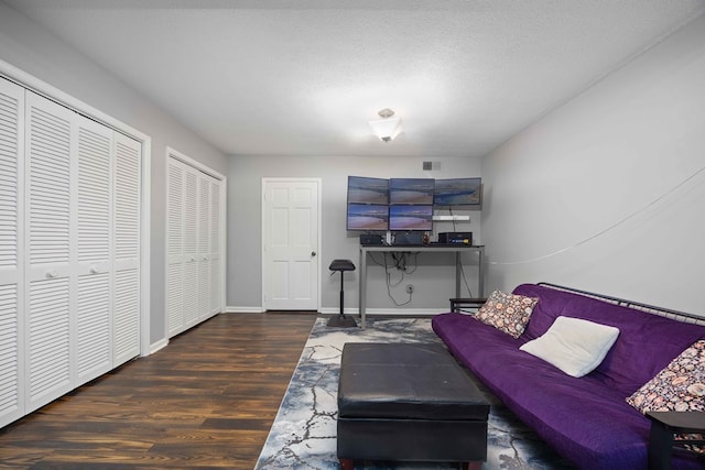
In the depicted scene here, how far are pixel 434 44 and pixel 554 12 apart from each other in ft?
2.20

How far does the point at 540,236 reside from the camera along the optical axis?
322 centimetres

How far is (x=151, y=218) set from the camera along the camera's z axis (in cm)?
302

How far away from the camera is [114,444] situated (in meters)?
1.72

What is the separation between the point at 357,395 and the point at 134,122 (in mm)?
2989

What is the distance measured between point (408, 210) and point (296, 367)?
2.65 meters

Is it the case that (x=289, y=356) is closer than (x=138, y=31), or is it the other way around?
(x=138, y=31)

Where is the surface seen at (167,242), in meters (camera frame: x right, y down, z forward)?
(-1.98, 0.08, 3.29)

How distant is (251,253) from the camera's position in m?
4.79

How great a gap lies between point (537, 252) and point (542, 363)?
162 centimetres

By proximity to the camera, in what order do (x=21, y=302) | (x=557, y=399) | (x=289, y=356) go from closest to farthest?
(x=557, y=399), (x=21, y=302), (x=289, y=356)

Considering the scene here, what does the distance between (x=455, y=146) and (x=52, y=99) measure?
4.14m

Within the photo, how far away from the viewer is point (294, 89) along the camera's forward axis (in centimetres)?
267

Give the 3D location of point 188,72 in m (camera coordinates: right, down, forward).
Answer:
(-1.29, -1.29, 2.43)

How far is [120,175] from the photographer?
265 centimetres

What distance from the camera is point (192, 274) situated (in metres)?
3.83

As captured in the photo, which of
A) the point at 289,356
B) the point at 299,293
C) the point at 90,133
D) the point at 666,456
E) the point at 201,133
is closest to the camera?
the point at 666,456

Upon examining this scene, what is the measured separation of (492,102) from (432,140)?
1.15 metres

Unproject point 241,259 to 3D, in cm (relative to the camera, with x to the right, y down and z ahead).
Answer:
(-173, 38, 479)

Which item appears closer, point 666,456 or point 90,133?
point 666,456

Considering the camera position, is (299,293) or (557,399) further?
(299,293)

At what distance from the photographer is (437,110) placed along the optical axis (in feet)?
10.2

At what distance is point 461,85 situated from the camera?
2.57 m
